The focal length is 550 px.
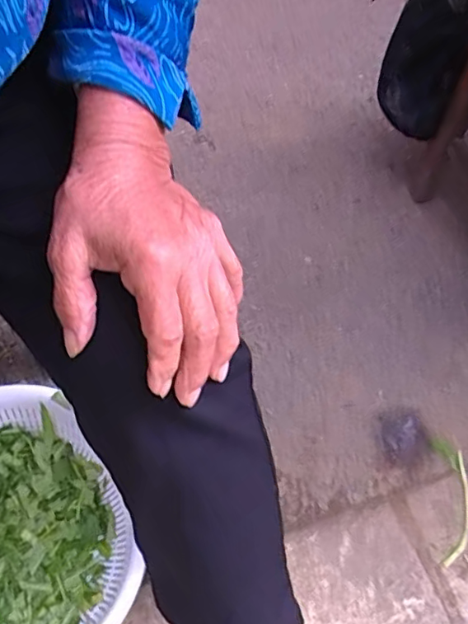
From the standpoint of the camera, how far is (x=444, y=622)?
0.58 m

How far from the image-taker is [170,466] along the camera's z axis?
1.145ft

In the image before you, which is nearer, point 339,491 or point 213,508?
point 213,508

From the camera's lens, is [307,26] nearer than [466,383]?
No

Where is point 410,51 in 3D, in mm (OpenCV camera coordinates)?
(252, -371, 772)

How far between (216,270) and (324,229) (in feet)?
1.85

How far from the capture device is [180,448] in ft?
1.13

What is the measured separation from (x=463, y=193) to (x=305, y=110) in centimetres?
33.4

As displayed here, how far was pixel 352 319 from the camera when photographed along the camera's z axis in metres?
0.76

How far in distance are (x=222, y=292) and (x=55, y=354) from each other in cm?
11.7

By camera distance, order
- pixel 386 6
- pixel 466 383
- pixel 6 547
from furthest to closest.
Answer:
pixel 386 6, pixel 466 383, pixel 6 547

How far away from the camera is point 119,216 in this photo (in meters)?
0.29

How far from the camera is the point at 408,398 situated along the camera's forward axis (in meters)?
0.71

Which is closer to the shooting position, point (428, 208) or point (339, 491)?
point (339, 491)

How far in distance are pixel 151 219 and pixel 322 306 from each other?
509 mm

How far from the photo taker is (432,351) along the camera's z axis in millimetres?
741

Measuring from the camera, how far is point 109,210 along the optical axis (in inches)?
11.36

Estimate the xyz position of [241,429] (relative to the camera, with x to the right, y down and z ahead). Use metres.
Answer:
(0.005, 0.077, 0.362)

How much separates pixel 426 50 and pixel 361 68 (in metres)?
0.34

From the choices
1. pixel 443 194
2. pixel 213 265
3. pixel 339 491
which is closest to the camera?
pixel 213 265

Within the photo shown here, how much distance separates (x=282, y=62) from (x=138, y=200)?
2.932 feet

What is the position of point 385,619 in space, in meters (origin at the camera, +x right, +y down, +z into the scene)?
(0.159, 0.323, 0.584)

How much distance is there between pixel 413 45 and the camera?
76.7cm
